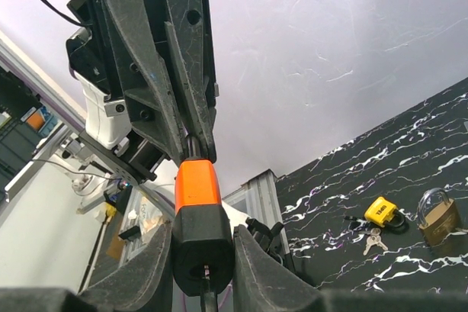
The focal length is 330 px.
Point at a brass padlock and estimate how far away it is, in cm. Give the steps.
Position in the image: (439, 223)
Opposite edges: (418, 225), (456, 205)
Size in the image = sqrt((456 - 418)^2 + (225 - 205)^2) = 43 px
True size: about 6.7 cm
Distance from the camera = focal length * true size / size in the image = 330 * 6.7 / 43 = 51.4 cm
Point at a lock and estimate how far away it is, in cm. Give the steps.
Position in the image: (381, 213)
Opposite edges: (379, 226), (393, 203)
Size in the image = sqrt((393 - 379)^2 + (226 - 203)^2) = 27 px
True size: about 4.7 cm
Distance from the camera = focal length * true size / size in the image = 330 * 4.7 / 27 = 57.4 cm
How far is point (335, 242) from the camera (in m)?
0.643
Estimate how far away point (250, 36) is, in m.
0.701
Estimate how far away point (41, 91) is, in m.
0.723
